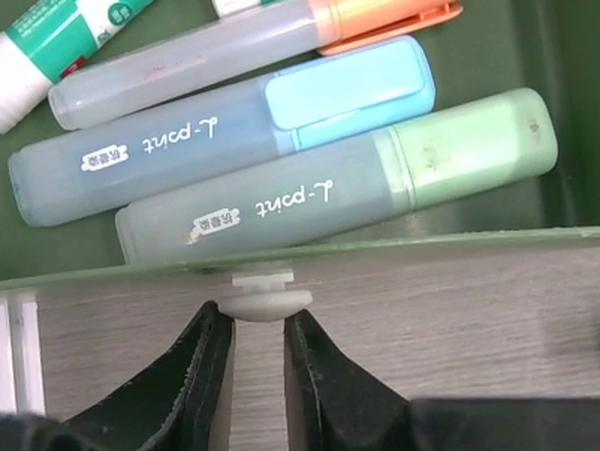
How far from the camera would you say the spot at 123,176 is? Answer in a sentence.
The z-distance from the camera to the spot at 123,176 is 15.7 cm.
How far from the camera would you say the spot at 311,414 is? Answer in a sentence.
The z-distance from the camera to the spot at 311,414 is 7.9 cm.
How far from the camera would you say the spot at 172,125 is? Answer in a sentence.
The z-distance from the camera to the spot at 172,125 is 15.7 cm.
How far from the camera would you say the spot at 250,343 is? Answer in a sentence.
The z-distance from the camera to the spot at 250,343 is 30.7 cm.
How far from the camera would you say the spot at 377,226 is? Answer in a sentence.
The z-distance from the camera to the spot at 377,226 is 16.8 cm.
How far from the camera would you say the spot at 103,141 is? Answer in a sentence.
The z-distance from the camera to the spot at 103,141 is 15.8 cm.
